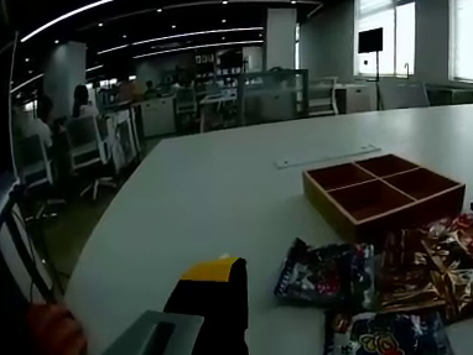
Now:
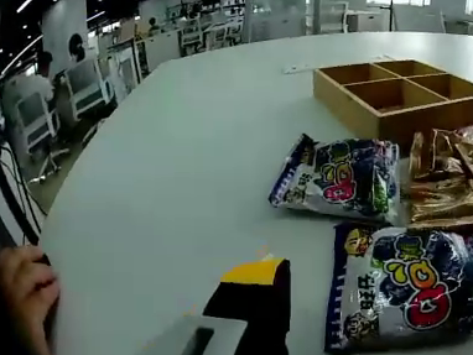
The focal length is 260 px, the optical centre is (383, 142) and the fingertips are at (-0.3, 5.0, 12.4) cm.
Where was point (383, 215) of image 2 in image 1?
[360, 303]
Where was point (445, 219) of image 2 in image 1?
[407, 304]
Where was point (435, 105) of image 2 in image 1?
[404, 208]
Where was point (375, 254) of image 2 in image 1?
[353, 331]
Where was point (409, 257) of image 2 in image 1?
[378, 333]
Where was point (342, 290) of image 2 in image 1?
out of view
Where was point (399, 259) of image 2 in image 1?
[370, 334]
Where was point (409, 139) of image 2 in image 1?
[383, 237]
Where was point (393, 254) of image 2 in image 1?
[366, 331]
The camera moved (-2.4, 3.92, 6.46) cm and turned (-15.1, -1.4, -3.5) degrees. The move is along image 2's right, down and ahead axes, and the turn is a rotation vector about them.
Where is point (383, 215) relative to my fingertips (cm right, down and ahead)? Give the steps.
Match in image 1: (360, 303)
Lens distortion: too large to triangulate
Estimated depth ≈ 18.6 cm
Right of the camera ≈ 0.0 cm
Down from the camera ≈ 5.4 cm
Offset = (right, down, depth) - fingertips = (0.0, 5.4, 18.6) - (-0.3, 5.0, 12.4) = (0.3, 0.4, 6.2) cm
If I closed now, would that point be between the fingertips? no
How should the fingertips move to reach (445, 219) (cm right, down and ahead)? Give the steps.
Match in image 1: (407, 304)
Lens distortion: large, but it has little effect on this depth
Corrected for the turn = (407, 304) rotated by (15.1, 1.4, 3.5) degrees = (403, 222)
Disparity in x = 403 - 445 = -42 px
Pixels from centre = 403 - 383 = 20 px
Depth = (focal length × move right - pixels from centre × move ahead) / disparity = (260 × (-2.4) - 20 × 6.46) / (-42) = (-624 - 129.2) / (-42) = -753.2 / (-42) = 17.9 cm
Right of the camera ≈ 4.5 cm
Down from the camera ≈ 5.6 cm
Offset = (right, down, depth) - fingertips = (4.5, 5.6, 17.9) - (-0.3, 5.0, 12.4) = (4.8, 0.6, 5.5) cm
If I closed now, would that point be between the fingertips? no
